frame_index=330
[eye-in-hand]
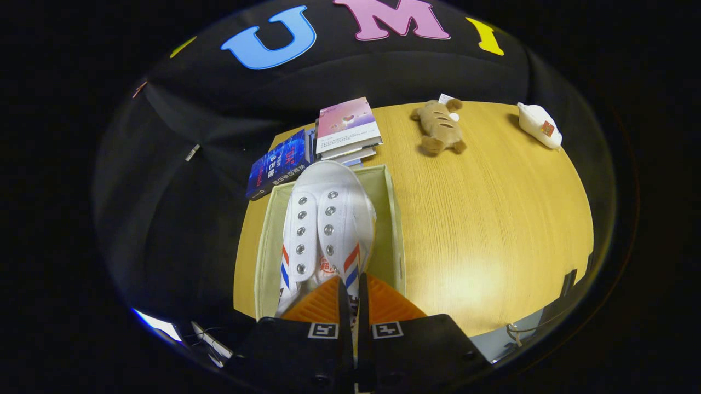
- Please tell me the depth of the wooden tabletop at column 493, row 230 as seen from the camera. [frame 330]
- 28.4 cm
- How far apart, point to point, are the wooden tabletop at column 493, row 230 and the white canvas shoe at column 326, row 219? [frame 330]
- 33.6 cm
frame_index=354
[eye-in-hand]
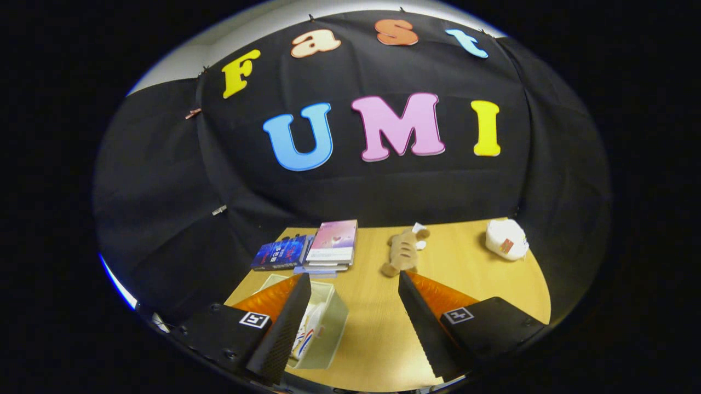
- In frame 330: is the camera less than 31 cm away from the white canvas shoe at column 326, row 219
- yes
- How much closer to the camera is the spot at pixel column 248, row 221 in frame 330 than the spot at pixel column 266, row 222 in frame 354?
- 47.6 cm
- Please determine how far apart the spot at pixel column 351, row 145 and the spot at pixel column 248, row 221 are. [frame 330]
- 44.5 cm
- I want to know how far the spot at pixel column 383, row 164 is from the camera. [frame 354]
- 72.2 cm
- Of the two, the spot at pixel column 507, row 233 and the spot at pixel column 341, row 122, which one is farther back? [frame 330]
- the spot at pixel column 341, row 122
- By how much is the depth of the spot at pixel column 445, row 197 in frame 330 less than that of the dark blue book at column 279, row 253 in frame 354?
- 32.1 cm
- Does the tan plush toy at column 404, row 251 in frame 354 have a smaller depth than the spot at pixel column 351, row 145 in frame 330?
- no
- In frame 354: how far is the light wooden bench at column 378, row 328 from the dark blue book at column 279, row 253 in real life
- 51.3 cm
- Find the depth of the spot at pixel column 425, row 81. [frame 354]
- 51.1 cm
